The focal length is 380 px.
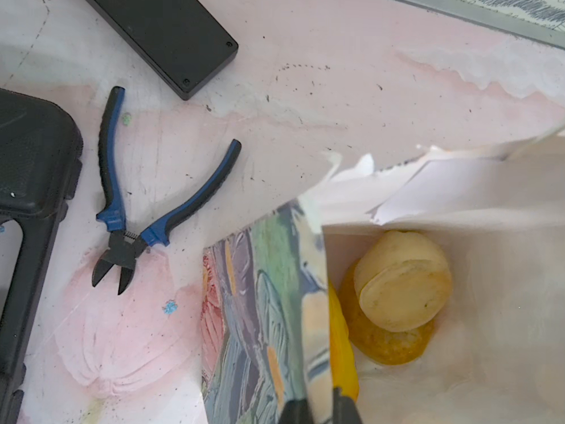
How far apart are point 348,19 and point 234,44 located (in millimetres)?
139

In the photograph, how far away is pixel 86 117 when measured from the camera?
326mm

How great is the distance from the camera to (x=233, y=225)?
0.343 m

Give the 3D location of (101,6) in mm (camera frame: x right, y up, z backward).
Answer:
(-145, 156, -324)

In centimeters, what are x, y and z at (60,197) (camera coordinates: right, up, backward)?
(-14.7, 1.0, -27.3)

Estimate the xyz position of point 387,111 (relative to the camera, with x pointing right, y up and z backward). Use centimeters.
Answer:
(11.3, 10.2, -40.0)

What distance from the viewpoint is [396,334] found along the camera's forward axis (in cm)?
30.1

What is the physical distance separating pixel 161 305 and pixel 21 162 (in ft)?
0.444

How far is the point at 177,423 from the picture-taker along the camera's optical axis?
31.1 centimetres

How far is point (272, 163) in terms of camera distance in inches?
14.19

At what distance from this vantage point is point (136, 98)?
0.338 meters

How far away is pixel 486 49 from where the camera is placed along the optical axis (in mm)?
449

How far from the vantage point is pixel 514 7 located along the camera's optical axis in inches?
18.52

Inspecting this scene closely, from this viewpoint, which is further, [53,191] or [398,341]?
[398,341]

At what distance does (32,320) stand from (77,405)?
69mm

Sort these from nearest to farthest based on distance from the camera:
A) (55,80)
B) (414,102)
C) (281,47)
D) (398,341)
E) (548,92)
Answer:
1. (398,341)
2. (55,80)
3. (281,47)
4. (414,102)
5. (548,92)

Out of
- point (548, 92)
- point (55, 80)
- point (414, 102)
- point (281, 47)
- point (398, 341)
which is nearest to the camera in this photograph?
point (398, 341)

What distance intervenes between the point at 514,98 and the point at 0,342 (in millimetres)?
543

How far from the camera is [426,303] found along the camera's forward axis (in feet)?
0.929

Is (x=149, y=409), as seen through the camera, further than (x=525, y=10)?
No

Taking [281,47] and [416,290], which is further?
[281,47]

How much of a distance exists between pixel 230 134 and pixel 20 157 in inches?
6.14

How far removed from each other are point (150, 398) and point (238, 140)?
0.210 meters
